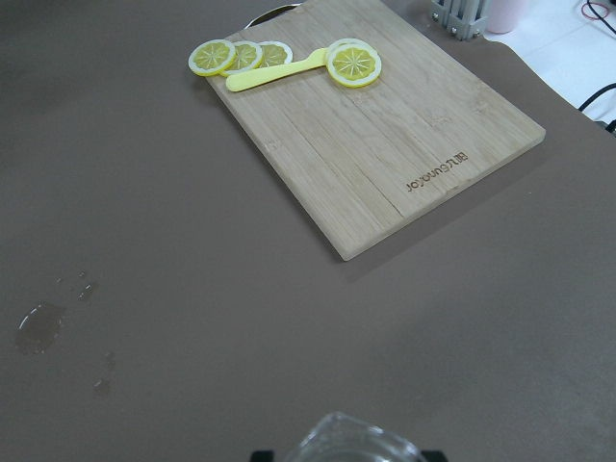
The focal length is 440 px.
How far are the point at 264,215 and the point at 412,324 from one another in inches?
6.74

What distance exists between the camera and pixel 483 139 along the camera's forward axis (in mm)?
434

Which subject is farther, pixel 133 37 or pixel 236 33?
pixel 133 37

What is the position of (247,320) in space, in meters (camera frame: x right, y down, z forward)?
(-0.052, 0.077, 0.379)

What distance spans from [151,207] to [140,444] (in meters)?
0.217

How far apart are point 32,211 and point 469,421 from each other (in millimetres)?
450

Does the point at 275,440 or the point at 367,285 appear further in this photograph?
the point at 367,285

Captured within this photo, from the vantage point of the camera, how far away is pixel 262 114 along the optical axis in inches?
18.71

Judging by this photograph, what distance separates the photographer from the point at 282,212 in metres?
0.431

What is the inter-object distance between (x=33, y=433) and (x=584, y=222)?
49.4 cm

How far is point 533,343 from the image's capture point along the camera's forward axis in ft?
1.150

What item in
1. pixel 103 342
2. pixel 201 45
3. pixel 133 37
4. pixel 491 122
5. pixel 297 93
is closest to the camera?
pixel 103 342

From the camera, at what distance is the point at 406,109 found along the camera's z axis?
0.462 meters

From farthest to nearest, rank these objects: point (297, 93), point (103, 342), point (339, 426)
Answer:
point (297, 93)
point (103, 342)
point (339, 426)

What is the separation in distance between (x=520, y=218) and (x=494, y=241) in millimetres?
36

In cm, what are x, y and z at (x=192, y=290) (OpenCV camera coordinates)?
(-10.3, 5.4, 39.6)

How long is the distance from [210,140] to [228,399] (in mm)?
273

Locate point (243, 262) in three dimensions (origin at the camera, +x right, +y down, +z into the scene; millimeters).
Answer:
(-60, 30, 407)

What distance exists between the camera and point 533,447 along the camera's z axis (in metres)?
0.314

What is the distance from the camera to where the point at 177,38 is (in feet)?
1.904

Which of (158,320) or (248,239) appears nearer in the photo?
(158,320)

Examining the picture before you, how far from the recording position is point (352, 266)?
15.57 inches

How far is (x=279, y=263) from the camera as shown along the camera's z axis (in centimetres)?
40.3
